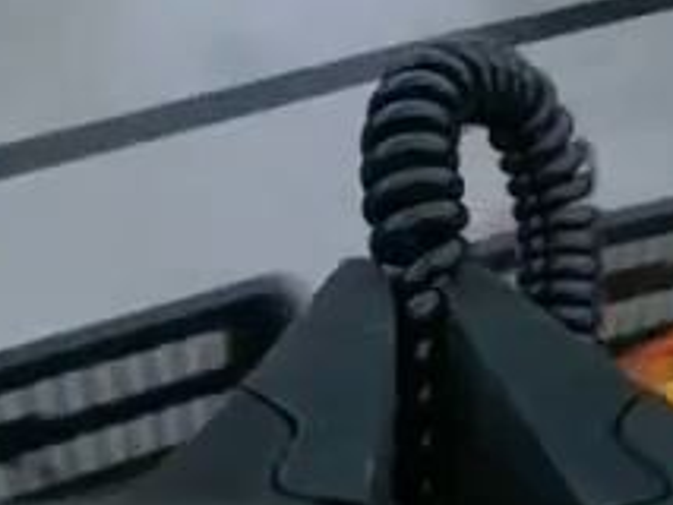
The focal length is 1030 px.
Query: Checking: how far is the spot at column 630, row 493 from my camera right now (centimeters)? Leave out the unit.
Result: 6.3
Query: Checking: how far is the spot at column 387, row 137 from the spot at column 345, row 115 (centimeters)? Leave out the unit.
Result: 167.4
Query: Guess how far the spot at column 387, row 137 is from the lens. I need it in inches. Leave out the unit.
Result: 4.2
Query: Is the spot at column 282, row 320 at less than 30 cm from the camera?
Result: yep
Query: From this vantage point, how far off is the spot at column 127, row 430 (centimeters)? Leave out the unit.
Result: 24.5
